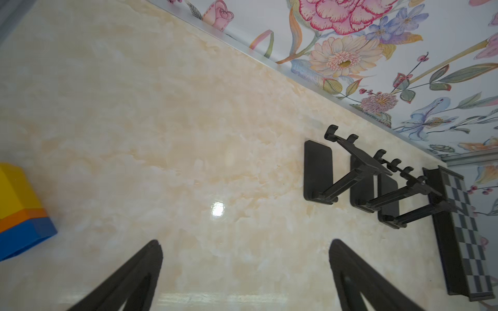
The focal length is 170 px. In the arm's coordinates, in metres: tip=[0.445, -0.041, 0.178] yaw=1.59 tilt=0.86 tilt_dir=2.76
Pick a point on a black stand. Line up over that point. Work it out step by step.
Black stand: pixel (322, 191)
Going straight down, the gripper lands at: (196, 226)
Gap right in the picture ≈ 0.235 m
Gap up in the picture ≈ 0.052 m
Picture right, in the arm's axes = (cos(yaw), sin(yaw)) = (cos(1.59), sin(1.59)) = (-0.019, 1.000)
Picture up, in the arm's axes = (-sin(yaw), cos(yaw)) = (-1.000, -0.019)
Move = gap right × picture right + gap up × picture up = 0.235 × (-0.019, 1.000) + 0.052 × (-1.000, -0.019) = (-0.056, 0.234) m
Target = tip + move = (0.445, -0.041) + (-0.056, 0.234) = (0.389, 0.193) m
Distance to move = √((-0.056)² + 0.234²) = 0.241 m
Already lined up (within 0.02 m)? 0.241 ≥ 0.02, so no
